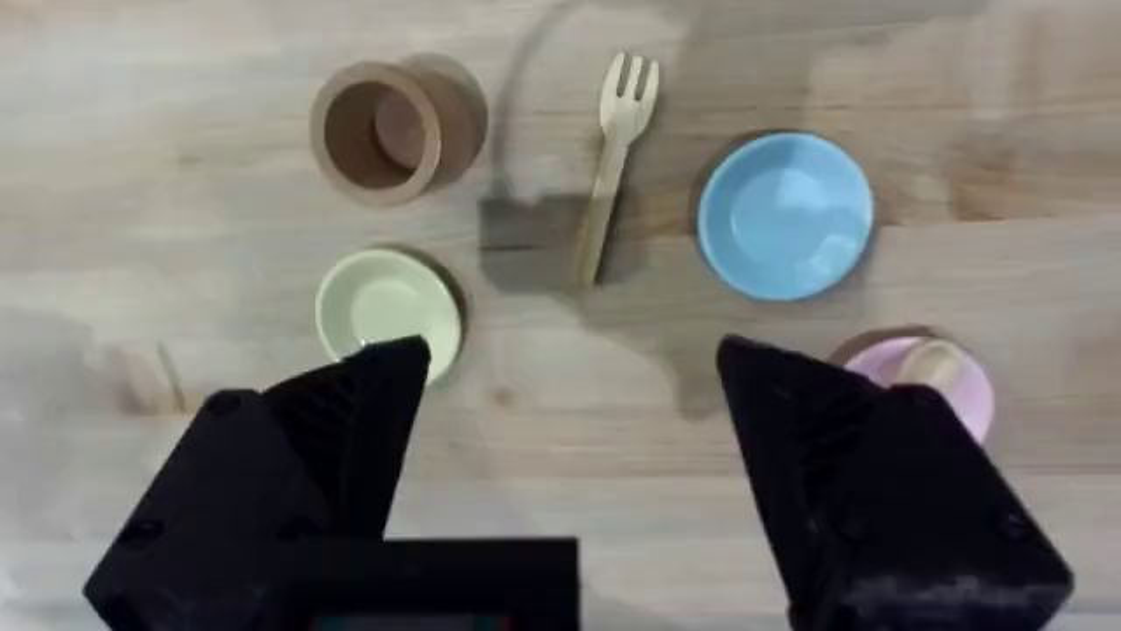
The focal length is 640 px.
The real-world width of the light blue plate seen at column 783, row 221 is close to 78 mm.
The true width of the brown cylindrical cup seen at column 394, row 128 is 75 mm.
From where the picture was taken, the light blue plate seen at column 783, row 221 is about 306 mm away.
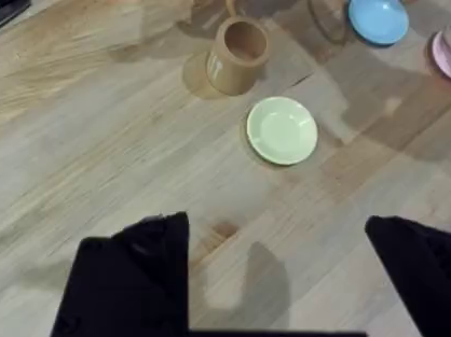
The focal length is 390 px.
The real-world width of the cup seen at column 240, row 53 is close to 56 mm.
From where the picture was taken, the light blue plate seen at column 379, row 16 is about 491 mm away.
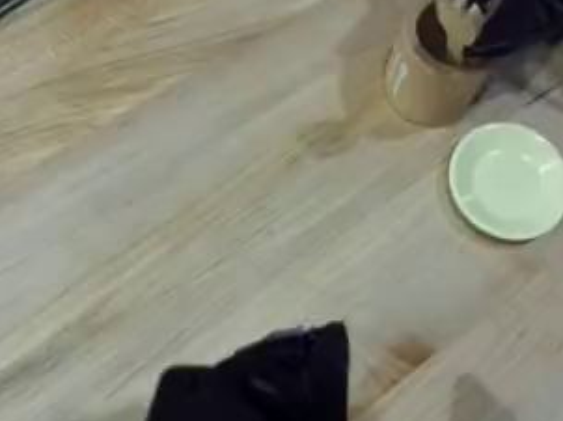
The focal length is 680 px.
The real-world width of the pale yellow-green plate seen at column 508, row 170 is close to 79 mm.
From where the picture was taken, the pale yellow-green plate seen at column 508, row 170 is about 434 mm away.
